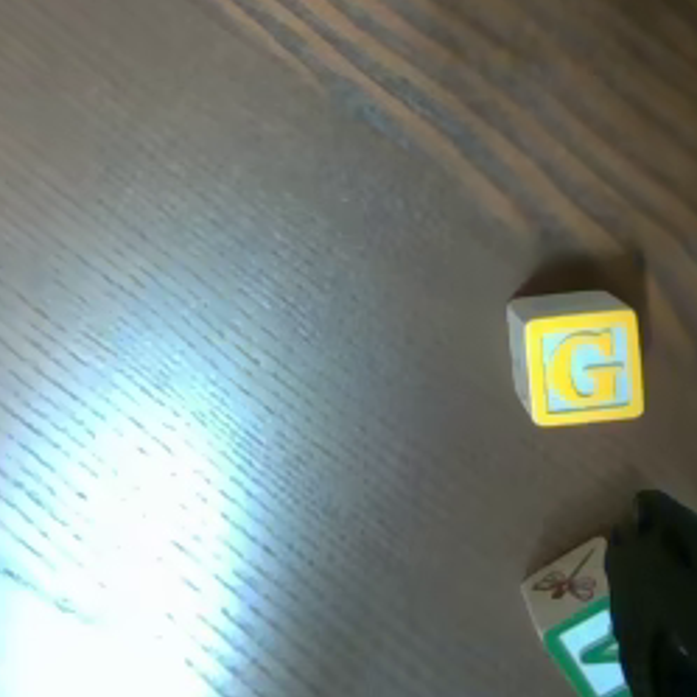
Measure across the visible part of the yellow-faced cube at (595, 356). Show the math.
Actual span ≈ 3.4 cm
Endpoints: (512, 364), (640, 352)
Span in the image = √((640 - 512)² + (364 - 352)²) = 129 px
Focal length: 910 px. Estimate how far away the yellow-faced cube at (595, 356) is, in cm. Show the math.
Distance from the camera = focal length · actual span / span in the image = 910 · 3.4 / 129 = 24.0 cm
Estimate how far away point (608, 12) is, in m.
0.265
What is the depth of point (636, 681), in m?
0.089
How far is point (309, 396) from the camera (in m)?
0.284
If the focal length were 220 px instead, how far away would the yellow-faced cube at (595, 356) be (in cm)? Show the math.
Distance from the camera = focal length · actual span / span in the image = 220 · 3.4 / 129 = 5.8 cm
